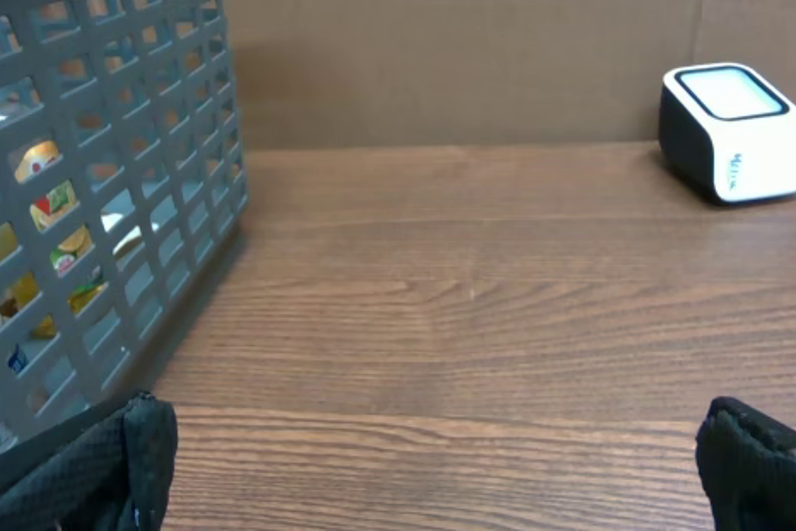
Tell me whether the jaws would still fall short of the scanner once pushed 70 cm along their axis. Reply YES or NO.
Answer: NO.
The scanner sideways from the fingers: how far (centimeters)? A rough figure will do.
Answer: right 24
